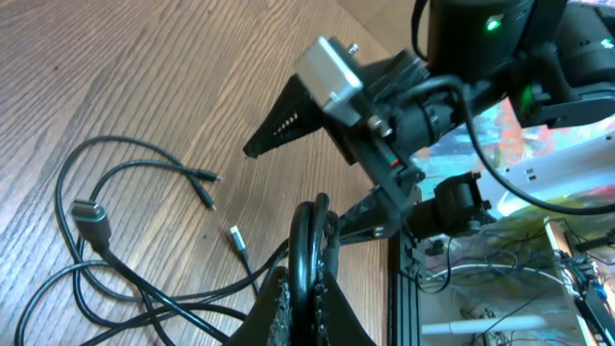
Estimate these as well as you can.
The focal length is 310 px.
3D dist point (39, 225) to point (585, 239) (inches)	74.8
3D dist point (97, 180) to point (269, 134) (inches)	7.0
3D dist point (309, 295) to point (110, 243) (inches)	10.9
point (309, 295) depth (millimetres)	80
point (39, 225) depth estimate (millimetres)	259
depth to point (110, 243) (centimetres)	28.6
